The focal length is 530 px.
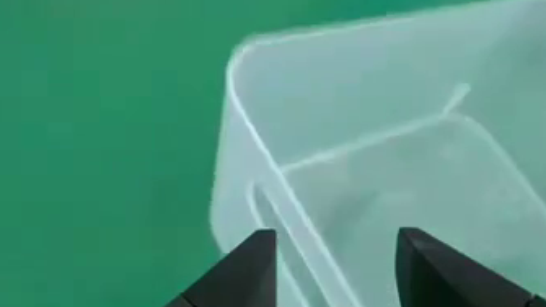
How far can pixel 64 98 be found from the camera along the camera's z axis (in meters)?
0.276

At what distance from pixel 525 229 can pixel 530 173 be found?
34 millimetres

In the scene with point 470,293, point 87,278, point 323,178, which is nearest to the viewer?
point 470,293

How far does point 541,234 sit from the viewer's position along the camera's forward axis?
1.000 ft

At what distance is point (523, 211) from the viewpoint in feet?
1.014

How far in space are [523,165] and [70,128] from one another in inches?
10.22

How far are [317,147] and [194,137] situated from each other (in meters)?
0.067

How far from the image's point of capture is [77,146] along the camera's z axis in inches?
10.60

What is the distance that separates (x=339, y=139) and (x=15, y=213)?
0.168 metres

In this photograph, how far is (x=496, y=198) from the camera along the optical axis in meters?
0.309

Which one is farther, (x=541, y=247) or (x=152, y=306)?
(x=541, y=247)

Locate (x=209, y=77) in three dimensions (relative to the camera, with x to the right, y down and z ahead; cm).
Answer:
(-3.6, -4.3, 30.4)

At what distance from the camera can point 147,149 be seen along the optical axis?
0.279 m

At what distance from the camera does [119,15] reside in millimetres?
301

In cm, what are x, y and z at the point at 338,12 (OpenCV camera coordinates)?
(4.3, -9.3, 34.8)

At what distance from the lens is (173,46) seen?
304 mm

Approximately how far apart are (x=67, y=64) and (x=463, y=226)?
23.6 cm

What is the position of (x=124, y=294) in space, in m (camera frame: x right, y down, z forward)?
(-0.070, 0.067, 0.251)

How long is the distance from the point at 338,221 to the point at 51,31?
0.604ft

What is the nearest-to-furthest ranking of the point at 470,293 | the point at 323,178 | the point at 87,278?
the point at 470,293 → the point at 87,278 → the point at 323,178

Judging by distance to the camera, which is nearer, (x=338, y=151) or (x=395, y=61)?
(x=395, y=61)

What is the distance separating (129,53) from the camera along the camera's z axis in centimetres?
29.5
